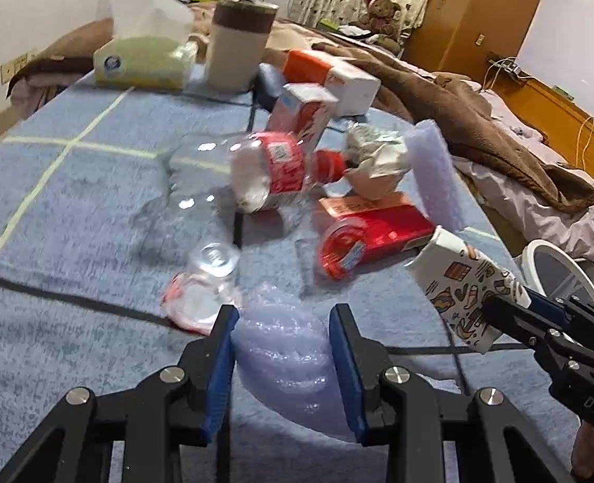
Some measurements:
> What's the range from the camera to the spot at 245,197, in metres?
~0.229 m.
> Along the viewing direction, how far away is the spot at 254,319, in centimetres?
~10.3 cm.
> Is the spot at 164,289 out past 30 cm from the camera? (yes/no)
No.
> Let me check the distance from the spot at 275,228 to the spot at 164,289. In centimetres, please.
~9.8 cm.
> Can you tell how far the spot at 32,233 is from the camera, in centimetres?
~16.3 cm.
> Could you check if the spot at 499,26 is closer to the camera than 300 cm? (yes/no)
Yes.
